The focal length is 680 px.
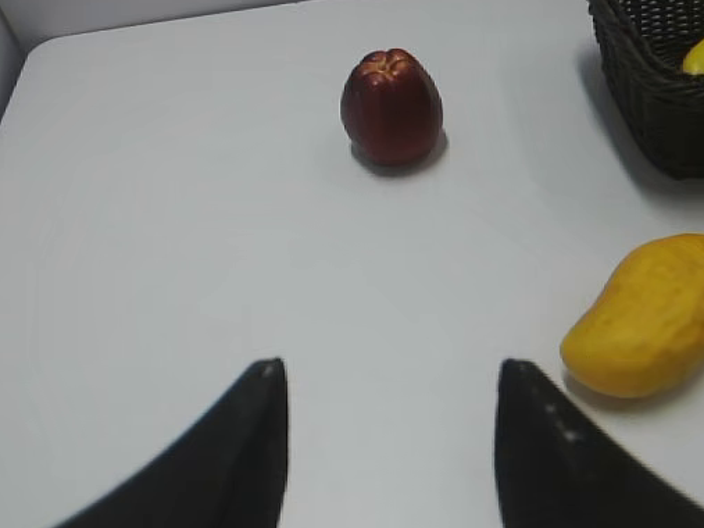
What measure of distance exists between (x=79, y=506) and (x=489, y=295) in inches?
9.43

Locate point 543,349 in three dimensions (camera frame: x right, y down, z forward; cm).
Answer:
(10.4, 4.6, 37.0)

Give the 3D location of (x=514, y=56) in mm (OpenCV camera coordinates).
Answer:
(132, -169, 543)

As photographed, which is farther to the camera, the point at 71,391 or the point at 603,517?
the point at 71,391

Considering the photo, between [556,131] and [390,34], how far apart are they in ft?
0.61

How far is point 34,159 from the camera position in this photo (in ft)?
1.74

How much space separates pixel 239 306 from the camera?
0.41 meters

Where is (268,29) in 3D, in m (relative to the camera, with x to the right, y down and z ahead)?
(-0.075, -0.211, 0.610)

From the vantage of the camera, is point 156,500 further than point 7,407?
No

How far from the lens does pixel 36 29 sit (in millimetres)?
660

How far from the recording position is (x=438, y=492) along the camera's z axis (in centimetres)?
32.9

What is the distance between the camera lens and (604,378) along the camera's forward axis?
322 millimetres

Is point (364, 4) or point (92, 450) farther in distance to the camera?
point (364, 4)

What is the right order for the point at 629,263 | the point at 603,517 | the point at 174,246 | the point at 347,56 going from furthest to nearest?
the point at 347,56
the point at 174,246
the point at 629,263
the point at 603,517

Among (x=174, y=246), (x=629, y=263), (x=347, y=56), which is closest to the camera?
(x=629, y=263)

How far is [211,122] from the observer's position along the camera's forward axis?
53.3cm

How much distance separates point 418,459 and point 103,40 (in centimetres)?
49.2

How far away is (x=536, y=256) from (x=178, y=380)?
8.65 inches

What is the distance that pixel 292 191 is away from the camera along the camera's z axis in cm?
47.3

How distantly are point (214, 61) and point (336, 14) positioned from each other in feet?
0.40

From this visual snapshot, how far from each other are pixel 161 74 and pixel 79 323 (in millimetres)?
256

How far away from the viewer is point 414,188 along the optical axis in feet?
1.51

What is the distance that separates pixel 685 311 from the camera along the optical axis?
1.058 feet
